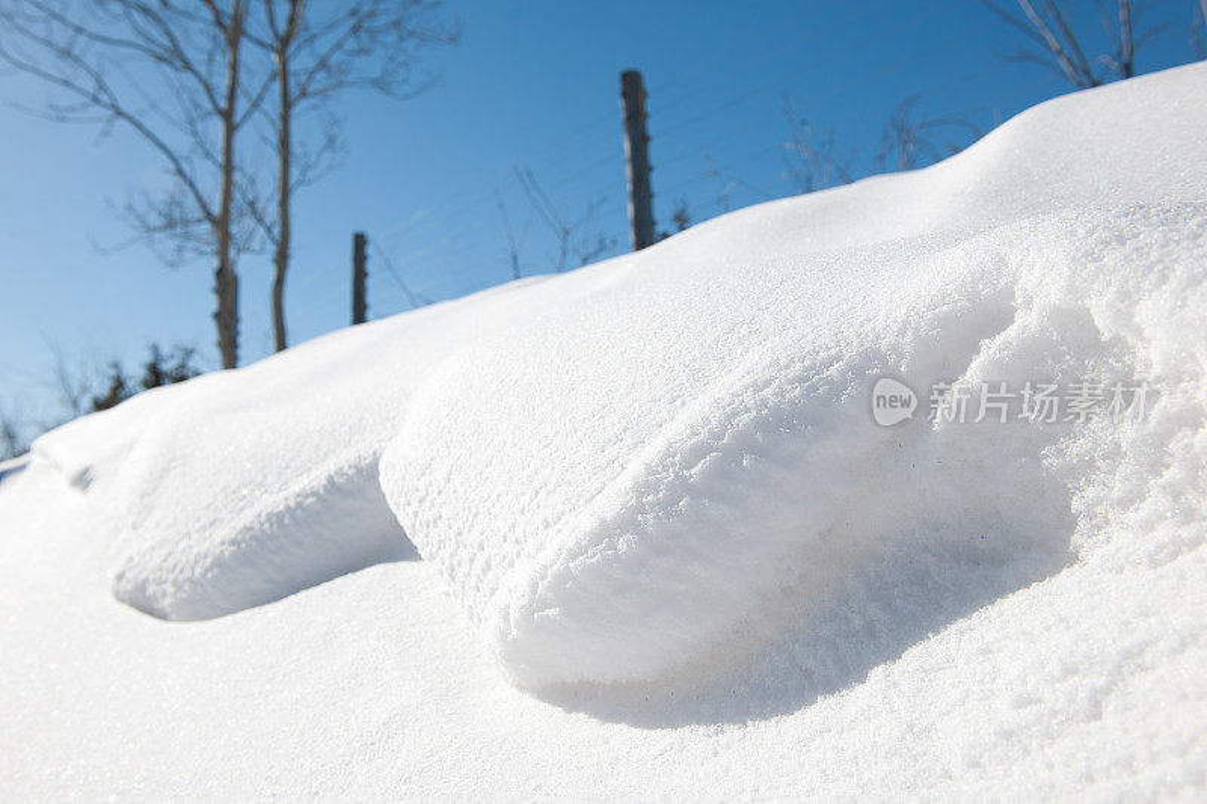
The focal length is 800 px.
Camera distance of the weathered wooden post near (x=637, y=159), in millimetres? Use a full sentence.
The weathered wooden post near (x=637, y=159) lies at roughly 4642 millimetres from the camera.

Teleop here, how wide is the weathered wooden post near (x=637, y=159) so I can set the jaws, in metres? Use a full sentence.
Side to side, the width of the weathered wooden post near (x=637, y=159) is about 0.141 metres.

